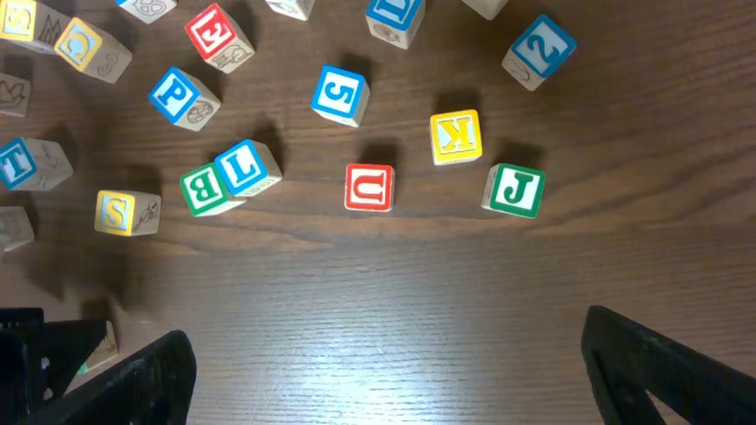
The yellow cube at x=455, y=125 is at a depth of 24 centimetres.
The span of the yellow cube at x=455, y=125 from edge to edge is 3 centimetres.
